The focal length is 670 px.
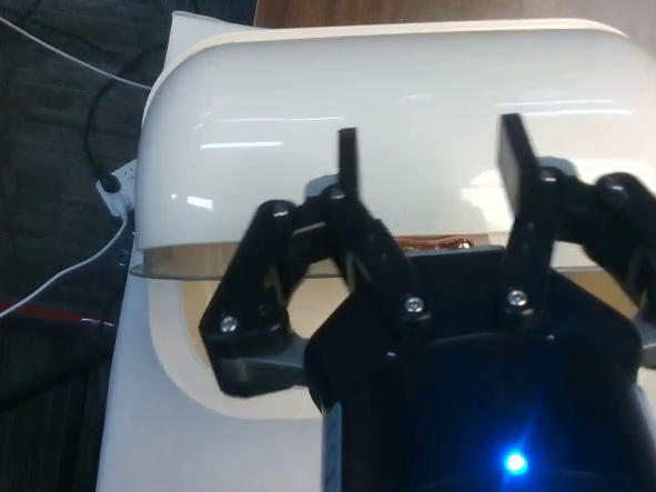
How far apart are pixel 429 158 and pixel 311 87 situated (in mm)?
73

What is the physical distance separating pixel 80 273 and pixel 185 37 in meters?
0.954

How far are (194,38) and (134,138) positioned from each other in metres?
0.883

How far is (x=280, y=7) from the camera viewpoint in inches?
22.72

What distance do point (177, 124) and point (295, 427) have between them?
335mm

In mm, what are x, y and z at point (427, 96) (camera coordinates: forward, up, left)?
(344, 76, -51)

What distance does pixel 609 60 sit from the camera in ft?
1.161

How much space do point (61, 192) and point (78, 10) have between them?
1.229ft

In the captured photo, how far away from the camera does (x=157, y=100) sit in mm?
372

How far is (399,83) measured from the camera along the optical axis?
347mm

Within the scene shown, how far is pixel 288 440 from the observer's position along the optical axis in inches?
23.50

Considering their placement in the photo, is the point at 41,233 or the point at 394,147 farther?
the point at 41,233

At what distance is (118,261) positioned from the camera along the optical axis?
141.1cm

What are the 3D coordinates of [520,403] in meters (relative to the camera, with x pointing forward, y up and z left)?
(0.116, -0.027, -0.033)

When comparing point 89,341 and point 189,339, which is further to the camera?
point 89,341

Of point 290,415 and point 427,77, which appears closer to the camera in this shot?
point 427,77

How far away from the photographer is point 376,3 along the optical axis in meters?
0.571

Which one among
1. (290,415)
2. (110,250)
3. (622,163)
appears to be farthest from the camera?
(110,250)

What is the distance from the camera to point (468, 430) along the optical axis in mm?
113

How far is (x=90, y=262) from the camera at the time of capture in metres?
1.415

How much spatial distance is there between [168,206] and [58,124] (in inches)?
47.47

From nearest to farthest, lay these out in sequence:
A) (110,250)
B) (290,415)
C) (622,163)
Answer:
(622,163) → (290,415) → (110,250)

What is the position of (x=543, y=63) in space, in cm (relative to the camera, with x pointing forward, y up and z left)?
(34.9, 9.3, -11.0)
